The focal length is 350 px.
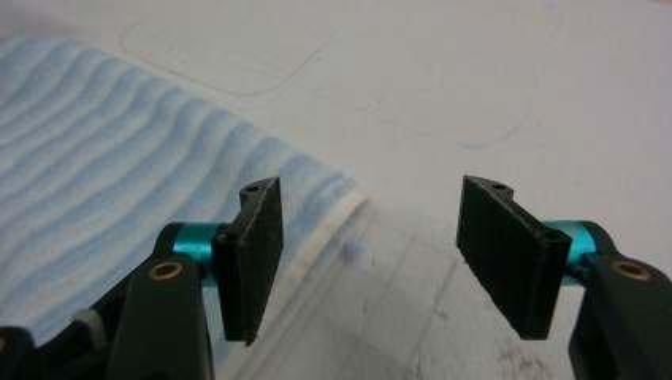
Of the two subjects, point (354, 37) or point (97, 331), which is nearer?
point (97, 331)

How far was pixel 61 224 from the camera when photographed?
0.523ft

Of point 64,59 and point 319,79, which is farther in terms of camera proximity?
point 64,59

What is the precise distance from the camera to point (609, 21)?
0.234 meters

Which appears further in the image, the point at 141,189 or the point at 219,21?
the point at 219,21

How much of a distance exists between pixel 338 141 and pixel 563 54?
159 mm

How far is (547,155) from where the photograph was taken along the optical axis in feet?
0.565

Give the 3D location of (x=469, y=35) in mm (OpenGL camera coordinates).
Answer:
(92, 106, -233)

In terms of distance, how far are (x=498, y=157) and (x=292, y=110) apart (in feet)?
0.375

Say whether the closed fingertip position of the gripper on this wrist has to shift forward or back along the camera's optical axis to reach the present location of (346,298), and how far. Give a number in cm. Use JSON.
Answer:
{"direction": "forward", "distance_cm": 2.5}

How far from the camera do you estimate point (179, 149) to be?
181 millimetres

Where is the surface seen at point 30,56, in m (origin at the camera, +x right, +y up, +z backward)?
(-0.217, 0.096, -0.244)

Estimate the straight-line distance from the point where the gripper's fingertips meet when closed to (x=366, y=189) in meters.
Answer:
0.055

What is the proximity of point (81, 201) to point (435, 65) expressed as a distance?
0.688 feet

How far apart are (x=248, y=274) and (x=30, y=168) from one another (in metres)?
0.180

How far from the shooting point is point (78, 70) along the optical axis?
231 mm

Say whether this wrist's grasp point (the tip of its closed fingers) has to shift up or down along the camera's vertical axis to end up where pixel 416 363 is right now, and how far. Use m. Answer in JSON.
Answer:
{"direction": "down", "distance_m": 0.054}

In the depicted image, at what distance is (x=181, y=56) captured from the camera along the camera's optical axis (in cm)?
23.5

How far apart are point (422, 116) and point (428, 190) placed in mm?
50

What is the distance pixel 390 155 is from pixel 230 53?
13.8 cm

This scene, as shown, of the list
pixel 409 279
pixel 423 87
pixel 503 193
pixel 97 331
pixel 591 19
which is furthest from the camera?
pixel 591 19

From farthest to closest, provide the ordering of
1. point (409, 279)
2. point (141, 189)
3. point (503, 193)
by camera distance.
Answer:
point (141, 189), point (409, 279), point (503, 193)

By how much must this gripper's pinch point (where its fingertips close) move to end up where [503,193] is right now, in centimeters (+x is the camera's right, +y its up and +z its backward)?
(3.5, 0.7, 2.4)

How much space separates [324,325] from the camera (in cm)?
13.2

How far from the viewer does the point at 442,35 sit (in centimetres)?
23.4

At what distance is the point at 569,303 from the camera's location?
0.131 meters

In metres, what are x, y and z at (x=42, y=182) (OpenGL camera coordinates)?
(-0.149, 0.004, -0.173)
